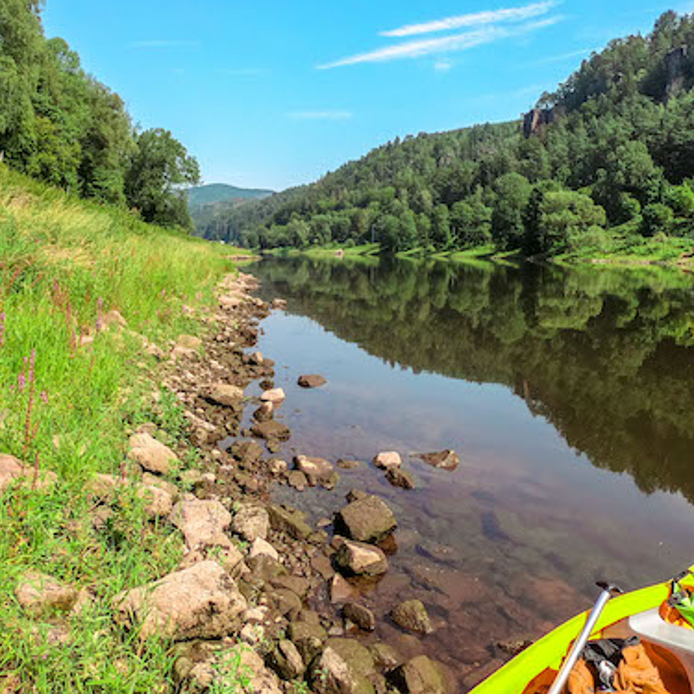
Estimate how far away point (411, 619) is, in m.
4.457
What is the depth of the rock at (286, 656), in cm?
350.6
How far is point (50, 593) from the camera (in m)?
3.024
